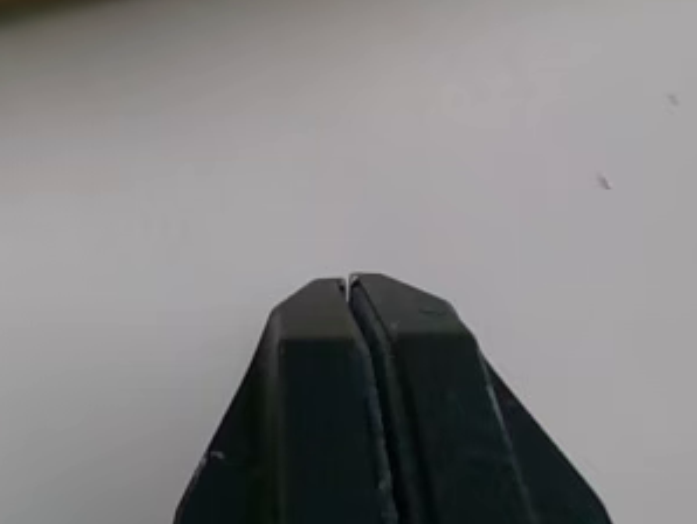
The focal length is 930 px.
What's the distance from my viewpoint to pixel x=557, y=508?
66 millimetres
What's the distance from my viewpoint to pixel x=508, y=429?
70 millimetres
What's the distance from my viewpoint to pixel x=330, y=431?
67 millimetres
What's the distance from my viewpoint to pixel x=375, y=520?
62 millimetres
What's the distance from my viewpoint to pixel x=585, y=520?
66 millimetres
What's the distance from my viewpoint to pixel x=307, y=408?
68 millimetres
